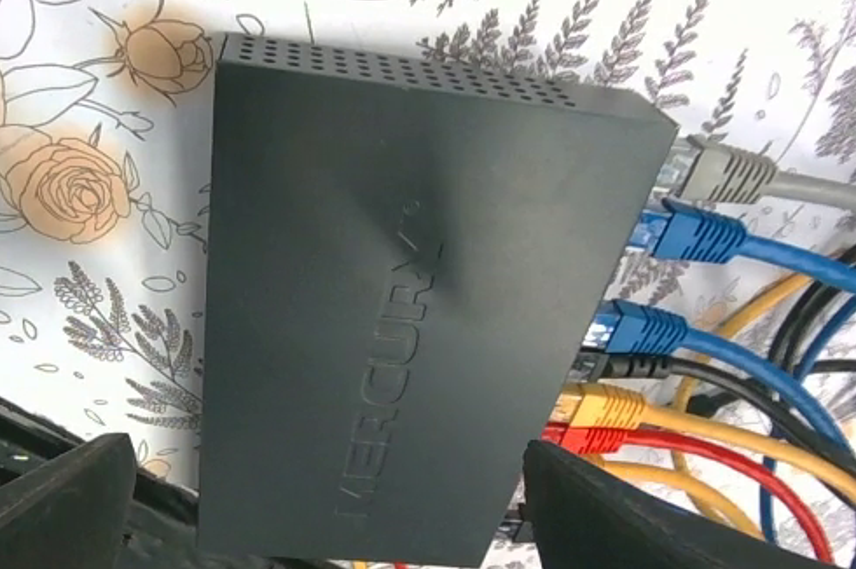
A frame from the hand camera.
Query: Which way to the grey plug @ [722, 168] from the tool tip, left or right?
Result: right
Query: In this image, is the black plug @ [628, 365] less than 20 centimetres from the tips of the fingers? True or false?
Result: True
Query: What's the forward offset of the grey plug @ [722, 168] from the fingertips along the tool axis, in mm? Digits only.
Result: 58
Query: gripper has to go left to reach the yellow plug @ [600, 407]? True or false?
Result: False
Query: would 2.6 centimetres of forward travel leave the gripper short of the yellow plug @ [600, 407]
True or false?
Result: True
